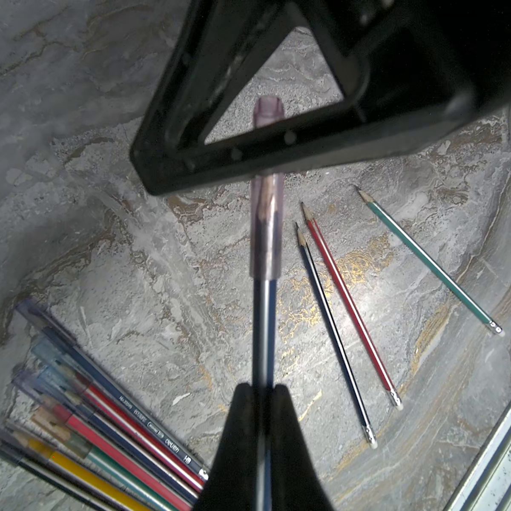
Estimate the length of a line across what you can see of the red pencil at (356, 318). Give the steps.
Actual size ~ 18.3 cm
Opposite edges: (301, 202), (399, 409)
Size in the image = sqrt((399 - 301)**2 + (409 - 202)**2) = 229 px
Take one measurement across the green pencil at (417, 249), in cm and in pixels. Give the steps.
Actual size ~ 18.6 cm
Opposite edges: (355, 187), (503, 336)
Size in the image = sqrt((503 - 355)**2 + (336 - 187)**2) = 210 px
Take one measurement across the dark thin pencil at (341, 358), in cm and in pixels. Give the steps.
Actual size ~ 18.7 cm
Opposite edges: (295, 224), (373, 448)
Size in the image = sqrt((373 - 295)**2 + (448 - 224)**2) = 237 px
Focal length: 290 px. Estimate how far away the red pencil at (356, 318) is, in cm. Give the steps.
Distance from the camera = focal length * actual size / size in the image = 290 * 18.3 / 229 = 23.2 cm
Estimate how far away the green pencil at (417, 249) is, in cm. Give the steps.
Distance from the camera = focal length * actual size / size in the image = 290 * 18.6 / 210 = 25.7 cm
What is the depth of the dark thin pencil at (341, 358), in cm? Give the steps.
Distance from the camera = focal length * actual size / size in the image = 290 * 18.7 / 237 = 22.9 cm
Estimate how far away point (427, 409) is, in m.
0.251
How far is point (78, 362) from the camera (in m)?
0.208
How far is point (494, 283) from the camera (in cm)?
26.5
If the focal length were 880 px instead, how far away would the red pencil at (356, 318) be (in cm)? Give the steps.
Distance from the camera = focal length * actual size / size in the image = 880 * 18.3 / 229 = 70.3 cm
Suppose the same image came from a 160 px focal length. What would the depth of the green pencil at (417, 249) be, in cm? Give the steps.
Distance from the camera = focal length * actual size / size in the image = 160 * 18.6 / 210 = 14.2 cm
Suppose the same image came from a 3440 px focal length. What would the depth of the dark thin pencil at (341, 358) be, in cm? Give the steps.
Distance from the camera = focal length * actual size / size in the image = 3440 * 18.7 / 237 = 271.4 cm
